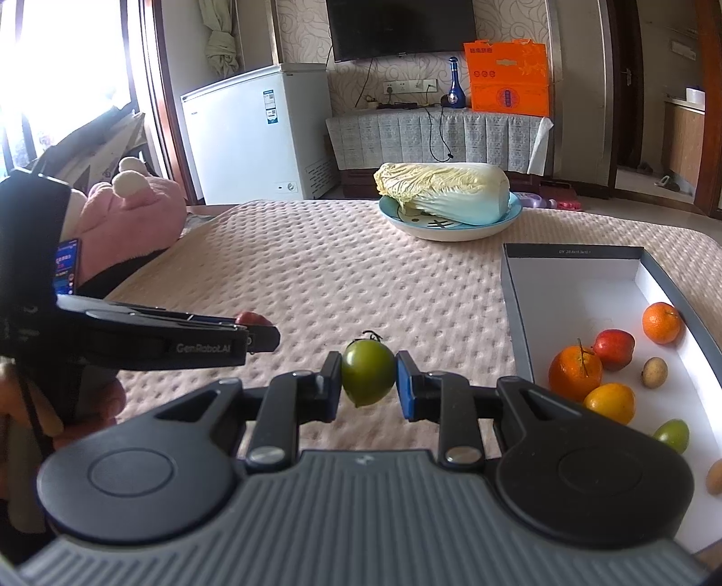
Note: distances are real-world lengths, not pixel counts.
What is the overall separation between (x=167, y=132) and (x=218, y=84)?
24.13 inches

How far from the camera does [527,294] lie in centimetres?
29.9

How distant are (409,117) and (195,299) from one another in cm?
158.3

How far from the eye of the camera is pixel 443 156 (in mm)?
1662

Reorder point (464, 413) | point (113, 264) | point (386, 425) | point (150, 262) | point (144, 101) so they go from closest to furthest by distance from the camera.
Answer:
1. point (464, 413)
2. point (386, 425)
3. point (113, 264)
4. point (150, 262)
5. point (144, 101)

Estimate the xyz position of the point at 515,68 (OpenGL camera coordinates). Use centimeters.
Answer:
(71.2, 100.1, -126.3)

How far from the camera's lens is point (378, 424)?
210 mm

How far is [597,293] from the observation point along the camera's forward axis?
0.282 metres

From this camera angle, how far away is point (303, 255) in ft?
1.419

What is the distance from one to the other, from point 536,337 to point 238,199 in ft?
6.854

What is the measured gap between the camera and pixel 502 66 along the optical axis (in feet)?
4.223

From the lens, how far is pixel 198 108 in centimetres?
171.5

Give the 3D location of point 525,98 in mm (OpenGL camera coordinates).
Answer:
(781, 879, -1337)

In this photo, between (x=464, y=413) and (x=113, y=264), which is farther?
(x=113, y=264)

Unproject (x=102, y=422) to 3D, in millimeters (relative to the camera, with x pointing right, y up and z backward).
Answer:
(-143, -79, -125)

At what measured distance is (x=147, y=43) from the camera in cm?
149.9

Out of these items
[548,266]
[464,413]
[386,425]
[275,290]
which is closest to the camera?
[464,413]

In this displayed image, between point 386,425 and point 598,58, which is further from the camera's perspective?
point 598,58

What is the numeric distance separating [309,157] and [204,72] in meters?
1.224

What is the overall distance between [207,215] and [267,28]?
2136 mm

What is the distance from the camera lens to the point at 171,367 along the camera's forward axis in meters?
0.126

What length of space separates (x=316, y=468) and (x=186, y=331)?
109 mm
